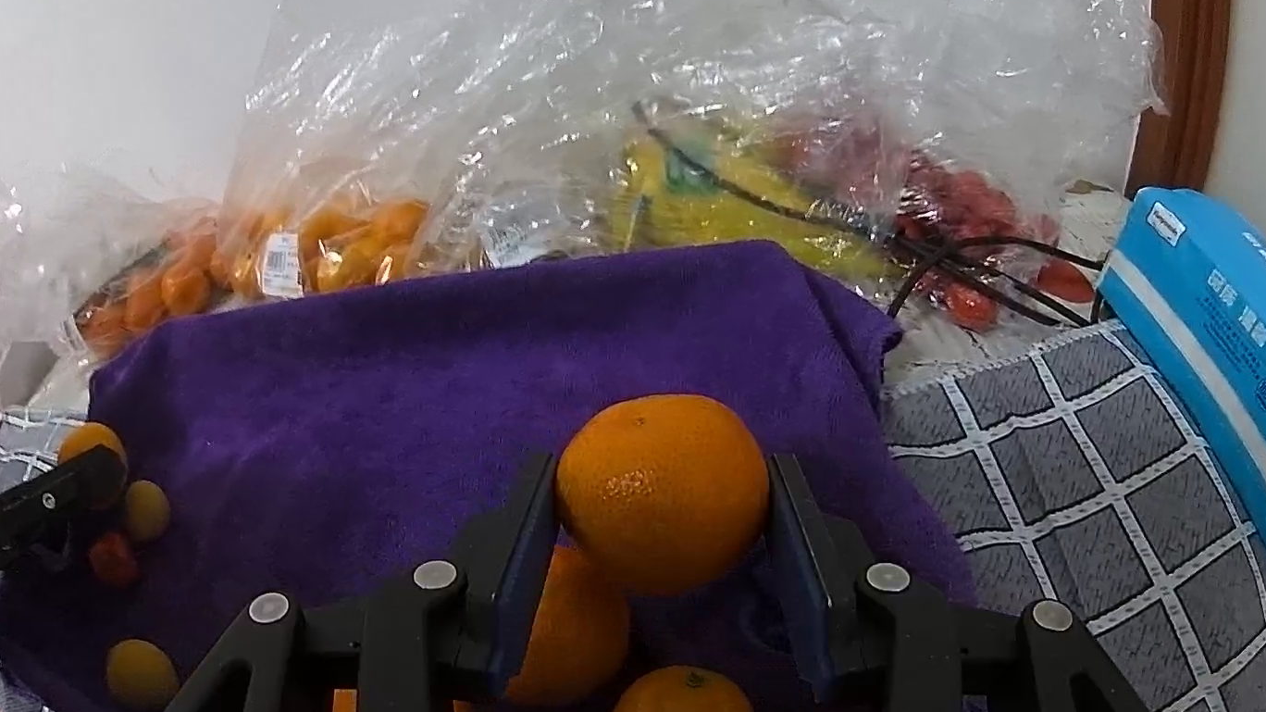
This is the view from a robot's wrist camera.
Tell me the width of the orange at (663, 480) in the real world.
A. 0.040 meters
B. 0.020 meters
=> A
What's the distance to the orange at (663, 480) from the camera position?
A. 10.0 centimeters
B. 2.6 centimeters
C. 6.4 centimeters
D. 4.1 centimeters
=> A
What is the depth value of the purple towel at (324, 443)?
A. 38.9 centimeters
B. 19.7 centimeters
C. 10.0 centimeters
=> B
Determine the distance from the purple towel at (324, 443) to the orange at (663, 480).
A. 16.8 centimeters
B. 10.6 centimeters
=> A
